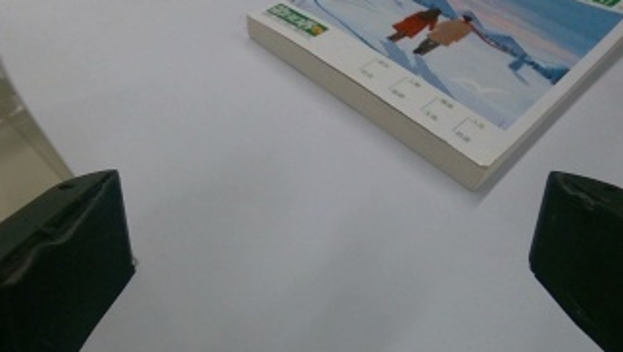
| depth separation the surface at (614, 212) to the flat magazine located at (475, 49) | 19.8 centimeters |
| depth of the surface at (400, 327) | 17.5 centimeters |
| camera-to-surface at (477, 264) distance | 19.4 centimeters |
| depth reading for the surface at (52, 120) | 24.7 centimeters |
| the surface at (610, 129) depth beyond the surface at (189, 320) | 7.9 centimeters |
